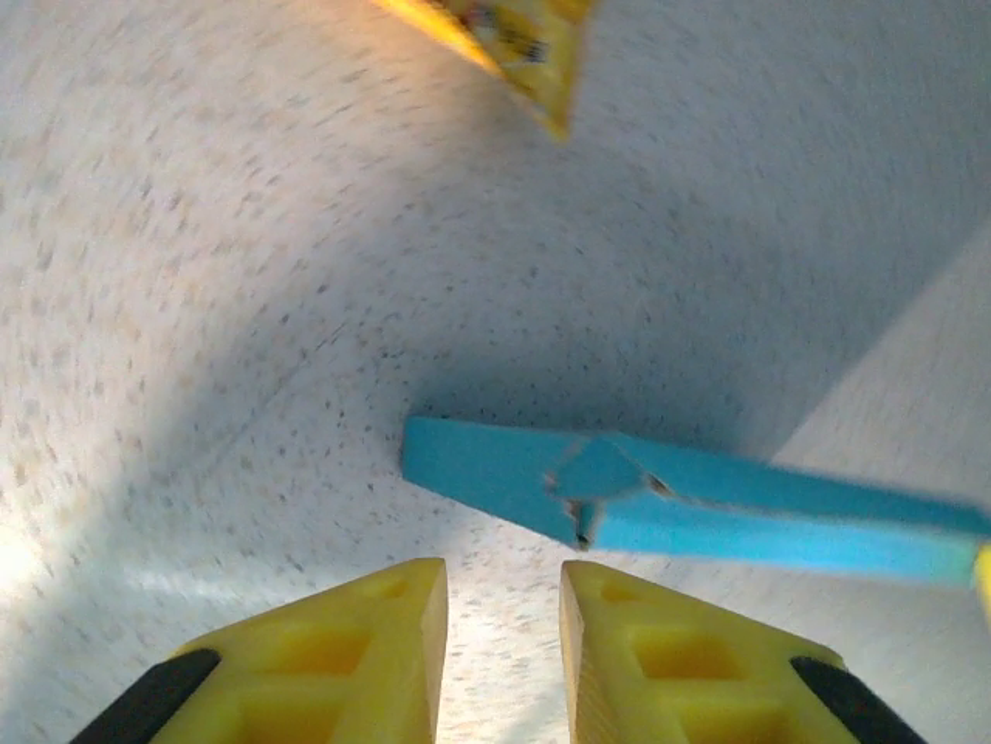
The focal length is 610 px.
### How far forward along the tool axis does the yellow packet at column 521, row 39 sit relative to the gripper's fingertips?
It's 191 millimeters.

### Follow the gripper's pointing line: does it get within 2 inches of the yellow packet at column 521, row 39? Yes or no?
no

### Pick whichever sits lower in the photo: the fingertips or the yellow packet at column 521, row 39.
The fingertips are lower in the photo.

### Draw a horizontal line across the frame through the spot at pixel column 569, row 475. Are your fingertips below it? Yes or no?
Yes.

